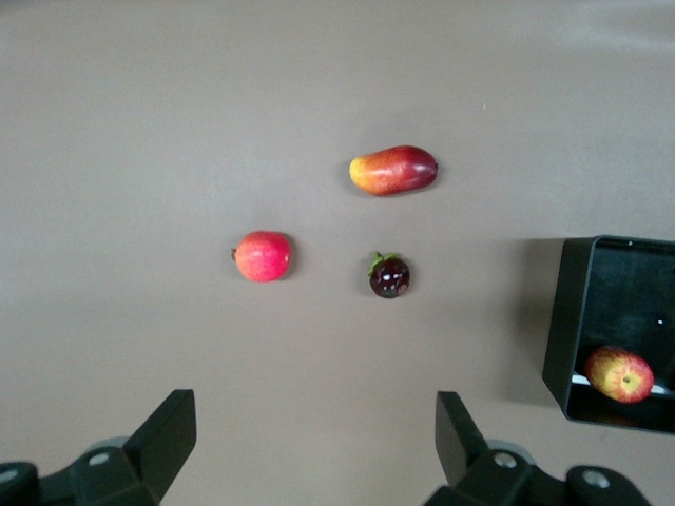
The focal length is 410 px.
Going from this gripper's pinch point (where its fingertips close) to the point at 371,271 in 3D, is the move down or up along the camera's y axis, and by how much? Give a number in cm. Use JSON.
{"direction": "up", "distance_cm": 4.2}

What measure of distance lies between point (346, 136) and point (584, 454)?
0.613 meters

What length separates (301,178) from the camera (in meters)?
0.628

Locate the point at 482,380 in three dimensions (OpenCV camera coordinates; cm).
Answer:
(22.0, 19.0, 63.1)

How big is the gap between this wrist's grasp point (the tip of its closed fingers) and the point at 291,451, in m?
0.586

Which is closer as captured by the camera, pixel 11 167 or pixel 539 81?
pixel 539 81

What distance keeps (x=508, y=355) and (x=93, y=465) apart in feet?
2.033

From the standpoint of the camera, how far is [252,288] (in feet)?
2.154

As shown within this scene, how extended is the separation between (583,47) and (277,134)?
450mm

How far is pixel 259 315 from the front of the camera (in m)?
0.660

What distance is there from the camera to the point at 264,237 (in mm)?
588

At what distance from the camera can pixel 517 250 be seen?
604 millimetres

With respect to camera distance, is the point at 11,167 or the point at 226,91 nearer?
the point at 226,91

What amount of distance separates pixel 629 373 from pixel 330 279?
0.429 m

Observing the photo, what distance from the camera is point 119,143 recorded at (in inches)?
25.77

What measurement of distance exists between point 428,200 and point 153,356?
523mm

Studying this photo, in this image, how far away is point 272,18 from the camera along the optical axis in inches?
23.88

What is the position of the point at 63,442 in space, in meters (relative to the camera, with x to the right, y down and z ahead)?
(-0.500, 0.333, 0.731)

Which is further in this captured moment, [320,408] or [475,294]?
[320,408]

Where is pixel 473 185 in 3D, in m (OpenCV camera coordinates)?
(0.194, -0.107, 0.600)

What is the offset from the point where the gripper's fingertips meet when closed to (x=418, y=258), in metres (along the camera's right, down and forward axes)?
(0.128, -0.060, 0.457)

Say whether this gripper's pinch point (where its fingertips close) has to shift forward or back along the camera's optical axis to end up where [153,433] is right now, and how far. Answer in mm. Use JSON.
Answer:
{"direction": "back", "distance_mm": 47}

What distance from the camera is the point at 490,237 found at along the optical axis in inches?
23.85

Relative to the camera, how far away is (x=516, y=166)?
59.0 centimetres

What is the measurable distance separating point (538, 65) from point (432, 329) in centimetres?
40.9
